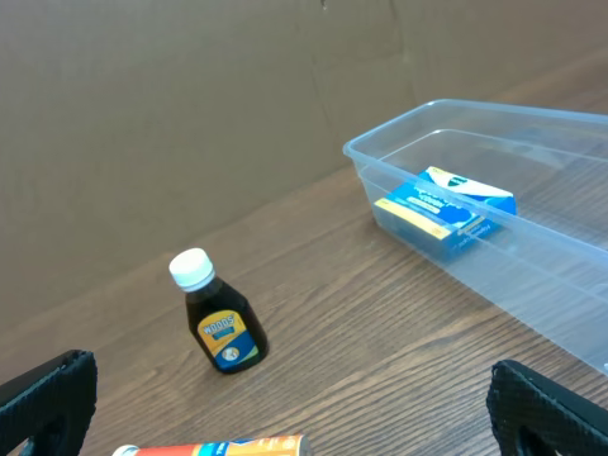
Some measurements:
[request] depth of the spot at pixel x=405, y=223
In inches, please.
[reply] About 15.4 in.
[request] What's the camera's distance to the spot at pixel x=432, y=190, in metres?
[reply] About 0.307 m.
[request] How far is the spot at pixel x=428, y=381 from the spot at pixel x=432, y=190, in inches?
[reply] About 5.3 in.
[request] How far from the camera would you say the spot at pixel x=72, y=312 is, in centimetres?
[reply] About 55.5 cm.
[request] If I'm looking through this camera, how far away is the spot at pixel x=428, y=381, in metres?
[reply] About 0.280 m.
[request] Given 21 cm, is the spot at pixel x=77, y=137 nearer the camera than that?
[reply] No.
